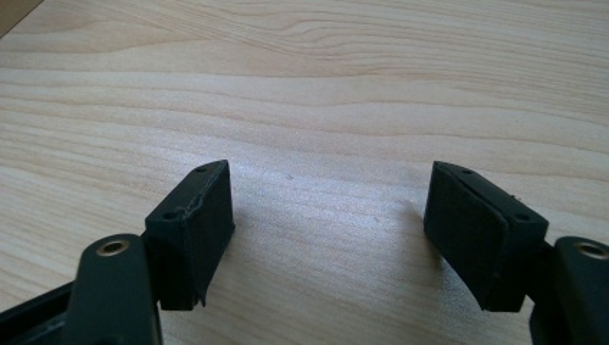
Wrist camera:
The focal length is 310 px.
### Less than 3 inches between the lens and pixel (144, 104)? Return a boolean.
False

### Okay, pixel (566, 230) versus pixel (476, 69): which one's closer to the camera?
Pixel (566, 230).

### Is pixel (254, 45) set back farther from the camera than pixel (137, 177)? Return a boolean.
True

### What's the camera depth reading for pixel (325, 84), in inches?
Around 5.3 inches.

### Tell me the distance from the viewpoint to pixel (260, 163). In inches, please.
Around 4.6 inches.

